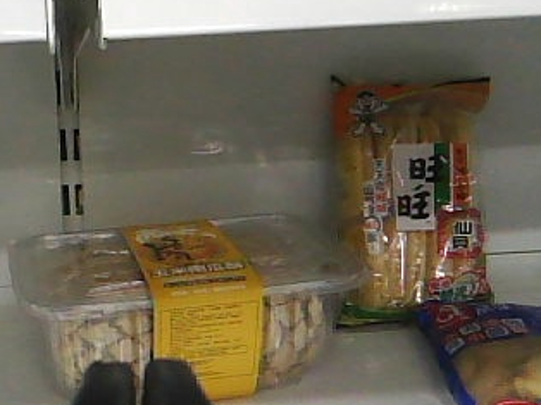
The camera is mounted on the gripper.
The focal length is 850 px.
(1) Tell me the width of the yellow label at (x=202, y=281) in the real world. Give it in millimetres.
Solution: 73 millimetres
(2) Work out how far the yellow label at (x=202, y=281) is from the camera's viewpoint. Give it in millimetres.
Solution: 555 millimetres
